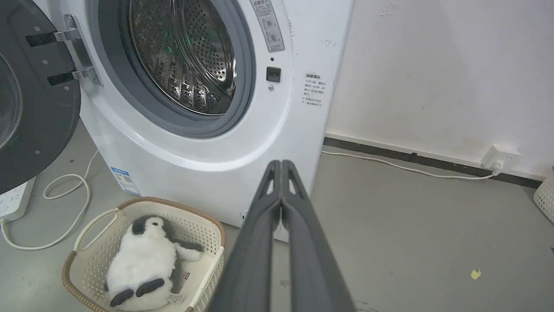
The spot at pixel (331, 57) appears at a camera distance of 28 cm.
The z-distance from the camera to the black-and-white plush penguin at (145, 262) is 44 cm.
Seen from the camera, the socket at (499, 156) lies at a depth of 76 cm.
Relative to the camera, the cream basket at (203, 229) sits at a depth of 53 cm.
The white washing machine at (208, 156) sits 49 cm from the camera.
